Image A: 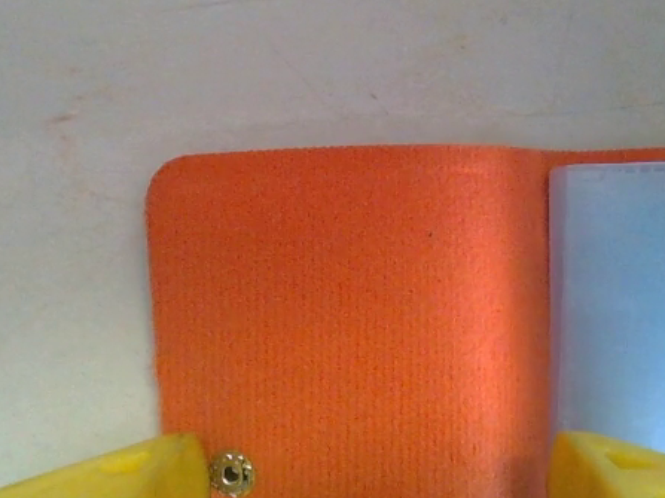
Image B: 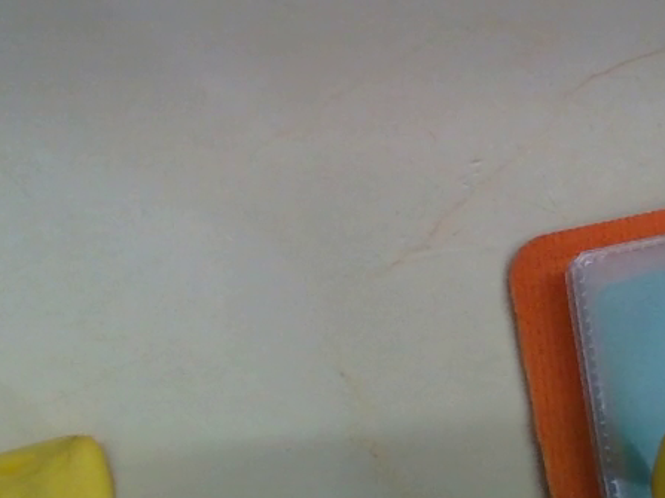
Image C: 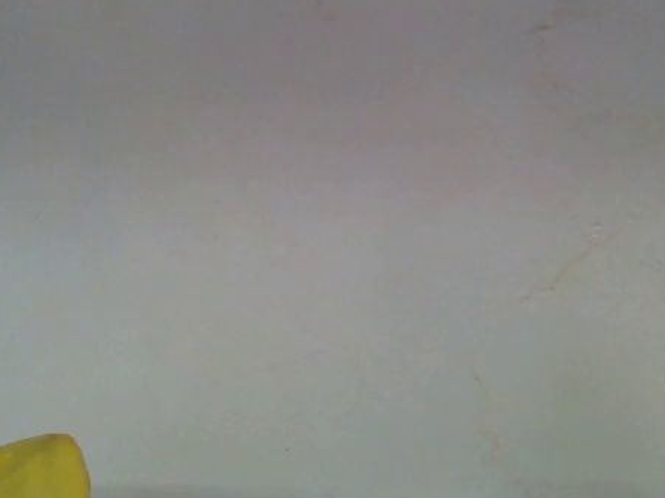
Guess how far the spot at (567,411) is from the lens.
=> About 12.4 cm.
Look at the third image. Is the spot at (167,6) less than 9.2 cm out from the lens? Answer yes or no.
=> No.
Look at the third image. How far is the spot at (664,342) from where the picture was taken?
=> About 12.1 cm.
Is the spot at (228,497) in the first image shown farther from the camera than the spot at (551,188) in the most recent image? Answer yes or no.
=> No.
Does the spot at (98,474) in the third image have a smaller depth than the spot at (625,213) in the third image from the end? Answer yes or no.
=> No.
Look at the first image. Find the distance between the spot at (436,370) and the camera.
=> About 9.8 cm.
